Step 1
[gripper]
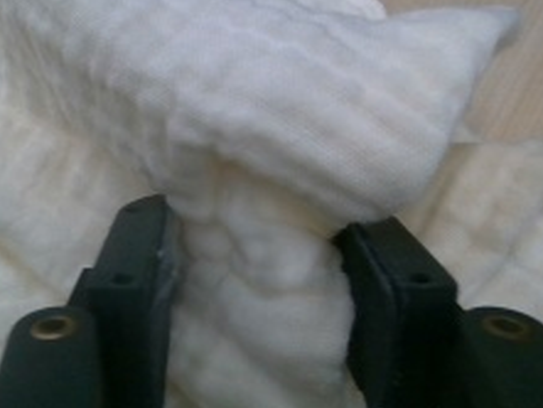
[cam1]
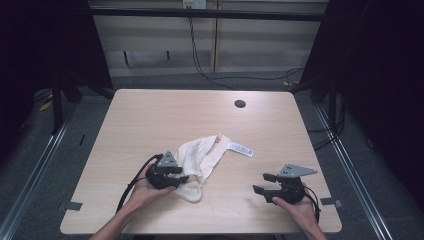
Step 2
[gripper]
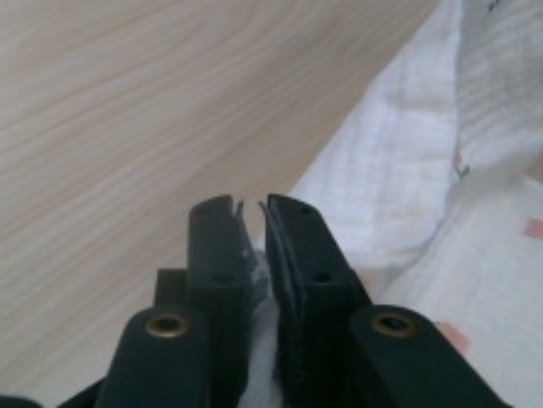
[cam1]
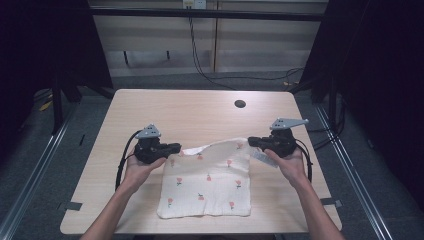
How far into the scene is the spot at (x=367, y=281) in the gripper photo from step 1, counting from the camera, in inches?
Measured from the camera, the spot at (x=367, y=281) in the gripper photo from step 1 is 3.2 in away.
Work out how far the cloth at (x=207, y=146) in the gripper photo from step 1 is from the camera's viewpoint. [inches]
Along the camera's viewing axis, the cloth at (x=207, y=146) in the gripper photo from step 1 is 3.4 in out.
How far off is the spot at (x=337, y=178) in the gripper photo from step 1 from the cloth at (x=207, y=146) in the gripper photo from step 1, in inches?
The cloth at (x=207, y=146) in the gripper photo from step 1 and the spot at (x=337, y=178) in the gripper photo from step 1 sit about 0.8 in from each other.
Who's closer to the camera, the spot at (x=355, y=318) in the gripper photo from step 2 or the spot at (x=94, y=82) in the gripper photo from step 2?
Checking the spot at (x=355, y=318) in the gripper photo from step 2 against the spot at (x=94, y=82) in the gripper photo from step 2, the one with less depth is the spot at (x=355, y=318) in the gripper photo from step 2.
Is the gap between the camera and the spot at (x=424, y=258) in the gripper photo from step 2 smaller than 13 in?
Yes.
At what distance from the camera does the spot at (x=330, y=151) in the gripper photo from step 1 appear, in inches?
The depth of the spot at (x=330, y=151) in the gripper photo from step 1 is 3.3 in.
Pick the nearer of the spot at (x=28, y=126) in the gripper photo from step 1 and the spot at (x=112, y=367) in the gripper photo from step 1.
Comparing the spot at (x=28, y=126) in the gripper photo from step 1 and the spot at (x=112, y=367) in the gripper photo from step 1, the smaller distance from the camera belongs to the spot at (x=112, y=367) in the gripper photo from step 1.
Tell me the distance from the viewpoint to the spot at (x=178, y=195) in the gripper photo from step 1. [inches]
The distance between the lens and the spot at (x=178, y=195) in the gripper photo from step 1 is 3.6 in.
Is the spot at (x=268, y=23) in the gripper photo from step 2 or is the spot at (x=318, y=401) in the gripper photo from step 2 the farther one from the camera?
As for the spot at (x=268, y=23) in the gripper photo from step 2 and the spot at (x=318, y=401) in the gripper photo from step 2, the farther away is the spot at (x=268, y=23) in the gripper photo from step 2.
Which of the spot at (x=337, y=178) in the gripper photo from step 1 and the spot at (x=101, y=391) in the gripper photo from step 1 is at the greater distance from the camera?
Between the spot at (x=337, y=178) in the gripper photo from step 1 and the spot at (x=101, y=391) in the gripper photo from step 1, the one lying at greater depth is the spot at (x=337, y=178) in the gripper photo from step 1.
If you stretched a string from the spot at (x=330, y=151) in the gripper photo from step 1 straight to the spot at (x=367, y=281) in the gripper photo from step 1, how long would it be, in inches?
The distance from the spot at (x=330, y=151) in the gripper photo from step 1 to the spot at (x=367, y=281) in the gripper photo from step 1 is 0.8 in.
